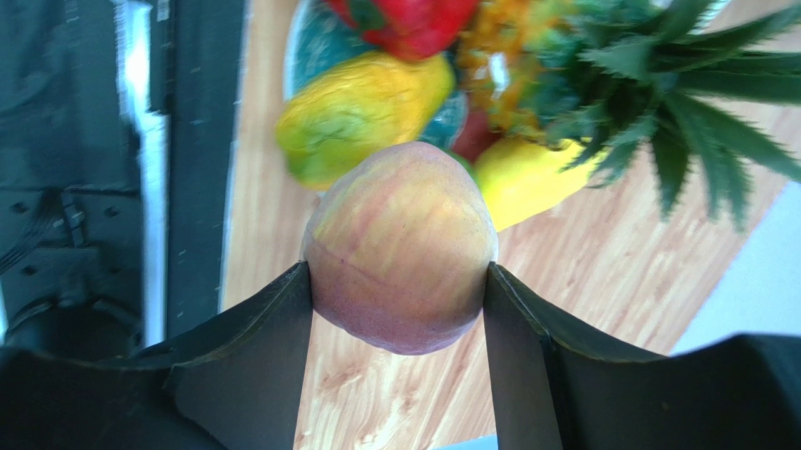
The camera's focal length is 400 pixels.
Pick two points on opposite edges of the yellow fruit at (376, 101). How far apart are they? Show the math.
Physical size ≈ 10.0 cm
Opposite edges: (284, 153), (447, 62)
Apparent size = √((447 - 284)² + (153 - 62)²) = 187 px
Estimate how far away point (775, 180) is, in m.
0.530
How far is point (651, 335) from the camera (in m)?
0.614
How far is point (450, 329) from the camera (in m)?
0.138
